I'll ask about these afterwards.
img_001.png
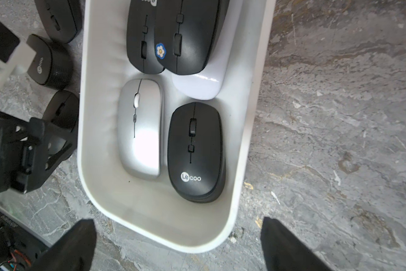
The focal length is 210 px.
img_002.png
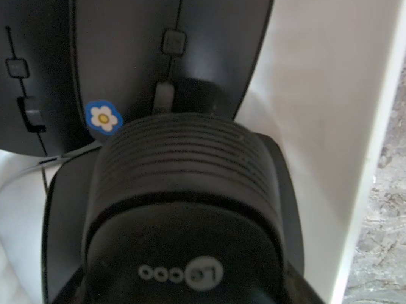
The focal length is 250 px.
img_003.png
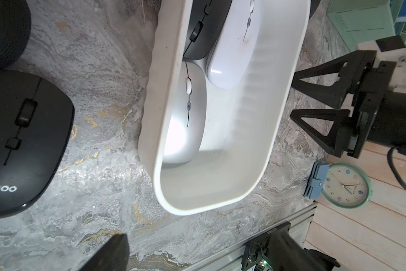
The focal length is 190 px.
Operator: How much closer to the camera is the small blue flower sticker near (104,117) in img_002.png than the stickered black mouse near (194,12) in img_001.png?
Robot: 8.3cm
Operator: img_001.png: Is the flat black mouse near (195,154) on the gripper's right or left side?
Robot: right
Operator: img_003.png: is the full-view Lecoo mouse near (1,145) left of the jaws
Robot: yes
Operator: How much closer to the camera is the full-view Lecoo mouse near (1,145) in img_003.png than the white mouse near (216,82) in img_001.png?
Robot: 8.4cm
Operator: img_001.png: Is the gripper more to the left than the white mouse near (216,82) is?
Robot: yes
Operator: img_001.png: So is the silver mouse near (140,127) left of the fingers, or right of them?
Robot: left
